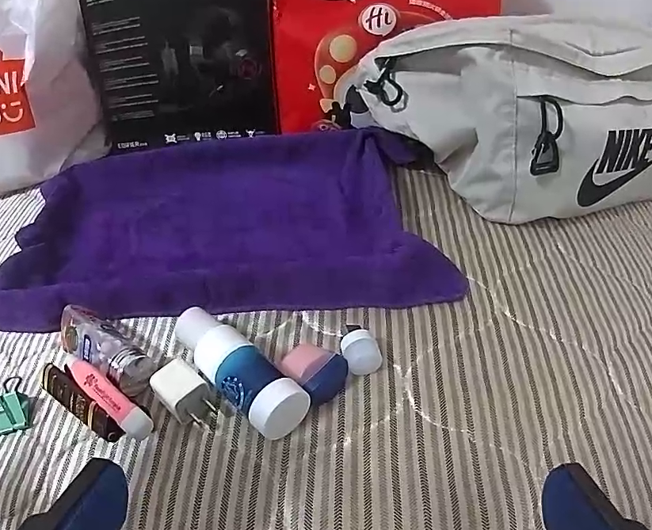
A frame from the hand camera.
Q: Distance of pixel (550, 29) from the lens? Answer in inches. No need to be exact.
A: Its depth is about 14 in.
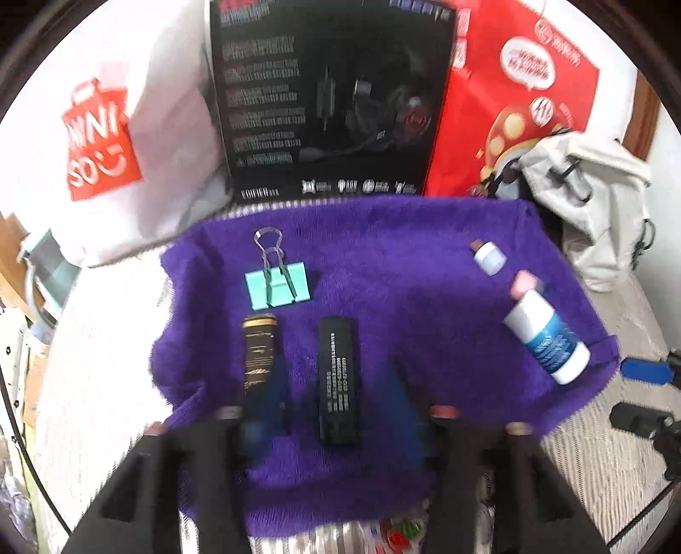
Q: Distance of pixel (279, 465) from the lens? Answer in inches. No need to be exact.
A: Its depth is about 5 in.
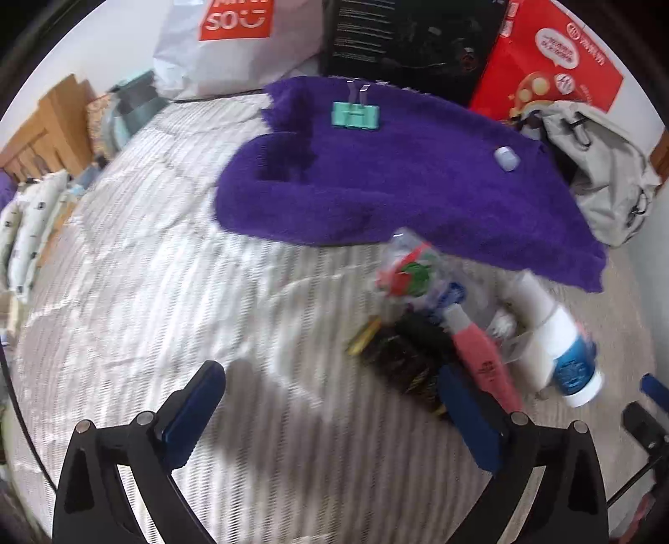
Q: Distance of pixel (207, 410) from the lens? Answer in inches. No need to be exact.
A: Its depth is about 3 in.
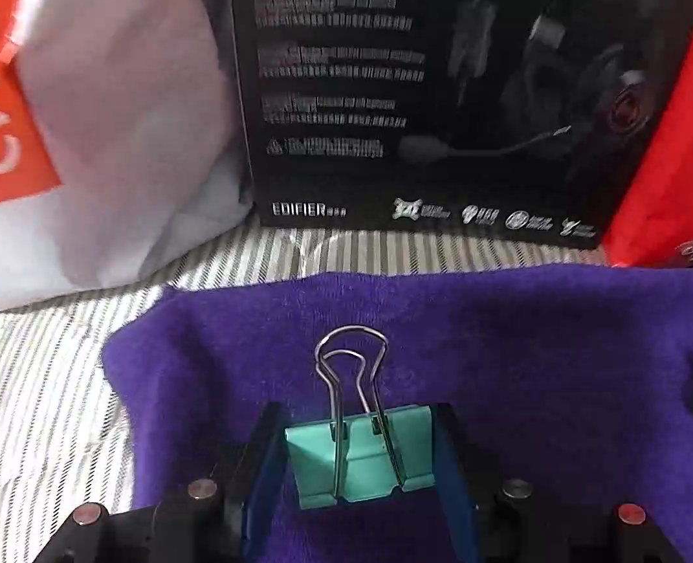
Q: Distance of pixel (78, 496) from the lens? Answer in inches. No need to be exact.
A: Its depth is about 5 in.
